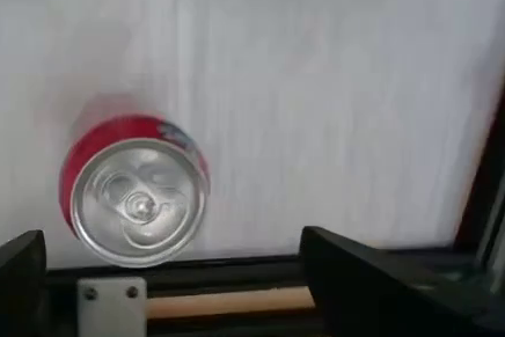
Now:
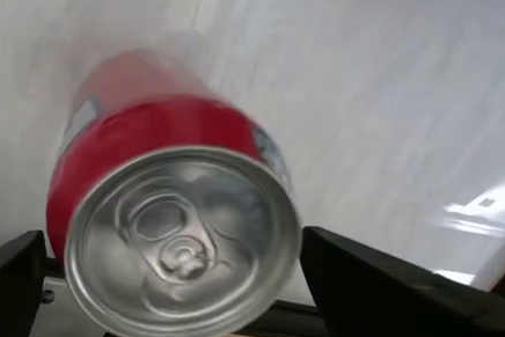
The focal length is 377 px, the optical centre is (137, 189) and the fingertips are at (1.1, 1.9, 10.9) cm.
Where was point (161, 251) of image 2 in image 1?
[126, 206]
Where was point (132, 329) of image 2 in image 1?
[128, 263]
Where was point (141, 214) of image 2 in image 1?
[108, 188]
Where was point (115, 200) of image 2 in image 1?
[91, 184]
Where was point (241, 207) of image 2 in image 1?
[166, 169]
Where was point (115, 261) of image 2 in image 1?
[104, 220]
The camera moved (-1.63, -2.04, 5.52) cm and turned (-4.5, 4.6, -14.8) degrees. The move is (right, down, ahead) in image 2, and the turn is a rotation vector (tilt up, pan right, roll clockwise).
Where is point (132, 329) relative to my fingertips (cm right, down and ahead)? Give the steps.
Same point in image 1: (128, 263)
Lens distortion: small
With the camera's turn undone = (128, 263) rotated by (4.5, -4.6, 14.8) degrees = (83, 225)
Parallax in y = 225 - 329 = -104 px
Pixels from centre = 225 - 189 = 36 px
Depth = (focal length * move down - pixels from centre * move ahead) / parallax = (377 * (-2.04) - 36 * 5.52) / (-104) = (-769.08 - 198.72) / (-104) = -967.8 / (-104) = 9.3 cm
Right of the camera = (x - centre x) * depth / focal length = (132 - 137) * 9.3 / 377 = -0.1 cm
Down from the camera = (y - centre y) * depth / focal length = (329 - 189) * 9.3 / 377 = 3.5 cm
From the fingertips = (right, down, depth) - fingertips = (-0.1, 3.5, 9.3) - (1.1, 1.9, 10.9) = (-1.2, 1.6, -1.6) cm
Between the fingers? yes
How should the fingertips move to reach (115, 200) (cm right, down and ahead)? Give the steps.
Same point in image 1: (91, 184)
Lens distortion: small
With the camera's turn undone = (91, 184) rotated by (4.5, -4.6, 14.8) degrees = (67, 139)
Parallax in y = 139 - 200 = -61 px
Pixels from centre = 139 - 189 = -50 px
Depth = (focal length * move down - pixels from centre * move ahead) / parallax = (377 * (-2.04) - (-50) * 5.52) / (-61) = (-769.08 - (-276)) / (-61) = -493.08 / (-61) = 8.1 cm
Right of the camera = (x - centre x) * depth / focal length = (115 - 137) * 8.1 / 377 = -0.5 cm
Down from the camera = (y - centre y) * depth / focal length = (200 - 189) * 8.1 / 377 = 0.2 cm
From the fingertips = (right, down, depth) - fingertips = (-0.5, 0.2, 8.1) - (1.1, 1.9, 10.9) = (-1.6, -1.7, -2.8) cm
Between the fingers? no
